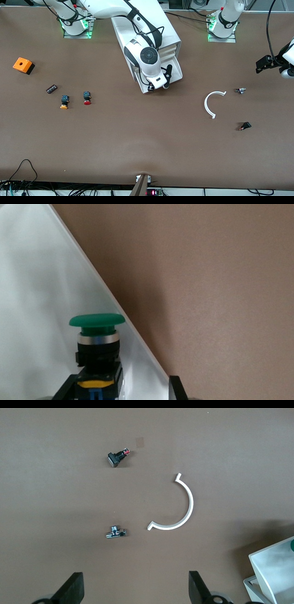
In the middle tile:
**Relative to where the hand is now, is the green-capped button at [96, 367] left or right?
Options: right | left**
left

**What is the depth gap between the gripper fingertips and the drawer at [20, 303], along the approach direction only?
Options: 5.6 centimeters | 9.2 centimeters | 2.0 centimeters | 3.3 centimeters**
2.0 centimeters

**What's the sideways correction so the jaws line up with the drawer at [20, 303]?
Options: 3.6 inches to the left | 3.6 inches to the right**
3.6 inches to the left

